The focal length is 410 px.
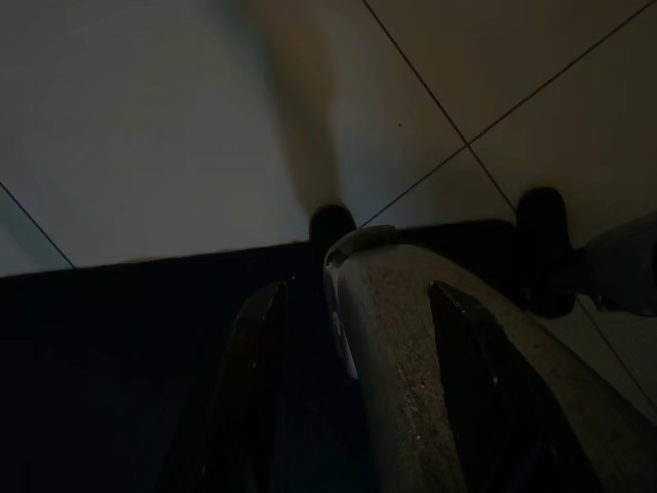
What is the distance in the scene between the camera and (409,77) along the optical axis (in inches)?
21.62

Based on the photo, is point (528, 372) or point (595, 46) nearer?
point (528, 372)

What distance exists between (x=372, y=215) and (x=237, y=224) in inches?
7.50

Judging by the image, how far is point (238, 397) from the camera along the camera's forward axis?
0.069 meters

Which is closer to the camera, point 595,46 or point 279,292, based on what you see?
point 279,292

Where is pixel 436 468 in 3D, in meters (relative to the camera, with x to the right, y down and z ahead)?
(0.025, 0.051, 0.095)

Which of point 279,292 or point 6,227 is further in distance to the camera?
point 6,227

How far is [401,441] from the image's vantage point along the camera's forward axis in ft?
0.340

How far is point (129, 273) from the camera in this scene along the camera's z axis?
57.3cm

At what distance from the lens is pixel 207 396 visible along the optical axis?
69 mm

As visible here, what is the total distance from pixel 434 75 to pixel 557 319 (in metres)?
0.392

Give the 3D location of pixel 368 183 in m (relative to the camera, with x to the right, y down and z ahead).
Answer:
(0.054, -0.089, 0.576)

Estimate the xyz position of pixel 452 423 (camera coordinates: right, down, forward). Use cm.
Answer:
(2.9, 4.1, 9.5)

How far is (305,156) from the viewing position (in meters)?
0.566

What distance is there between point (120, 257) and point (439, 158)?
1.561 feet

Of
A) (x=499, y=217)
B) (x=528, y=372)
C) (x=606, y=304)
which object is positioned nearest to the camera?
(x=528, y=372)

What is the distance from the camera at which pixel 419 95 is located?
0.555m

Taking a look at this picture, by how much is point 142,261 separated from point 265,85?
302mm

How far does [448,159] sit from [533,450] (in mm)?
548

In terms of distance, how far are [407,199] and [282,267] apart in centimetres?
19.8

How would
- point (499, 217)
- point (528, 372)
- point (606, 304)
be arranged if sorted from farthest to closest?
point (499, 217)
point (606, 304)
point (528, 372)

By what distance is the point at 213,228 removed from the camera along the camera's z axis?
58.3 centimetres

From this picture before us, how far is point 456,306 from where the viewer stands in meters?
0.094
